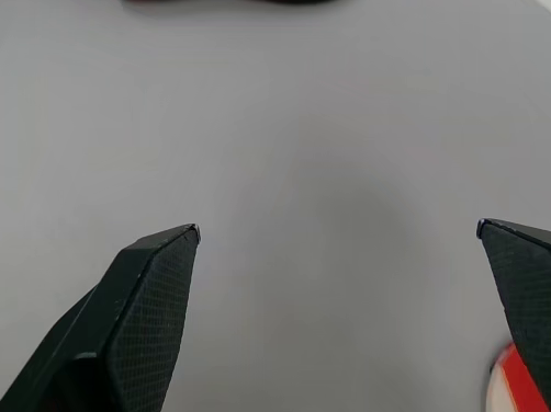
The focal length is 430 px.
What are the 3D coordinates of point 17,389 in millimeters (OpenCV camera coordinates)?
(-34, 24, 59)

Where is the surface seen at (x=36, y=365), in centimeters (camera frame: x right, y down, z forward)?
(-3.3, 2.2, 6.1)

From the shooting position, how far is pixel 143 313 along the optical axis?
71mm

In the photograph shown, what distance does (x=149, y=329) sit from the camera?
2.91 inches

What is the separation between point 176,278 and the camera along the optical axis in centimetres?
9.0

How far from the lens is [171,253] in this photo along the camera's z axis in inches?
3.41

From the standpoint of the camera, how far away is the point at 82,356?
0.196 feet

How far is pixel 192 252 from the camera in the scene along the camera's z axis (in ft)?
0.343

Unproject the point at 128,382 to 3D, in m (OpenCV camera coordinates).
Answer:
(-0.022, 0.027, 0.066)

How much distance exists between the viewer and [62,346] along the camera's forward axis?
2.44 inches

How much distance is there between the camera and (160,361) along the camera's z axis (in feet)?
0.261

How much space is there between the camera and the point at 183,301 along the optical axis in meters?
0.097
